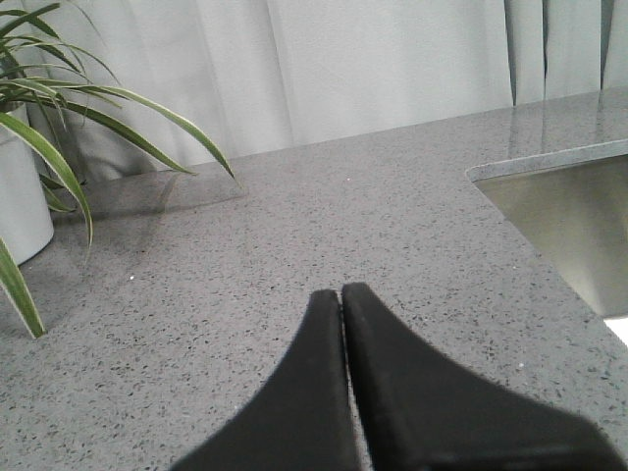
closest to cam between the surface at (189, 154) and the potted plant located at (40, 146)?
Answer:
potted plant located at (40, 146)
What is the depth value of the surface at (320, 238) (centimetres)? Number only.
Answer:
39.6
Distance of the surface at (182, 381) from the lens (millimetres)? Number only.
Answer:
267
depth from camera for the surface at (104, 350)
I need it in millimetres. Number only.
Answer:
301
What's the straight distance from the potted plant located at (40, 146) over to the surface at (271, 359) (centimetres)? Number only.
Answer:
21.2
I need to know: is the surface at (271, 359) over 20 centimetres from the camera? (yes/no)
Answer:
Yes
